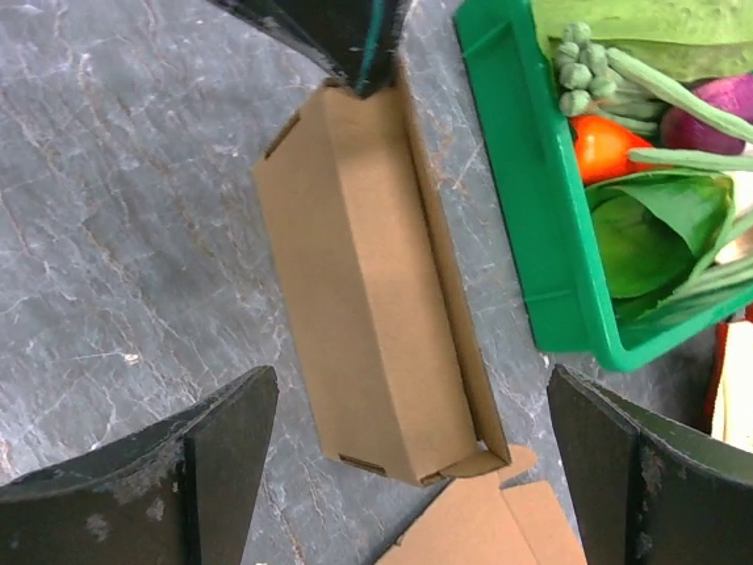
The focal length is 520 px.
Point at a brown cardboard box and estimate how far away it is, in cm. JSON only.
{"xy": [398, 388], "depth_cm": 16.4}
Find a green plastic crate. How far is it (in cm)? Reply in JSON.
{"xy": [523, 125], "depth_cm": 28.3}
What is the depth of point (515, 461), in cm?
28.4
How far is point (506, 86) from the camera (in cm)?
28.6
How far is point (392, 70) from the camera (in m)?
0.15
